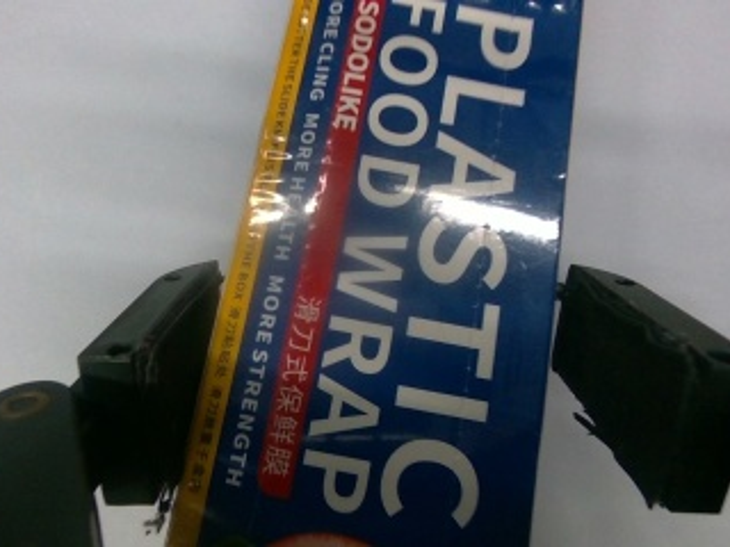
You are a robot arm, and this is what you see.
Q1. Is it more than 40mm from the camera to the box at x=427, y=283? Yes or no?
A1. yes

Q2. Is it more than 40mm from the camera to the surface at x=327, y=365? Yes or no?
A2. yes

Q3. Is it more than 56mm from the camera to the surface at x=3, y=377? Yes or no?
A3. yes

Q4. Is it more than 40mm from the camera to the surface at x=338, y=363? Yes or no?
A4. yes

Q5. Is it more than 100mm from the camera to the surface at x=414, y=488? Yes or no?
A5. no

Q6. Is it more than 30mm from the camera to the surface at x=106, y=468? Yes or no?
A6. yes

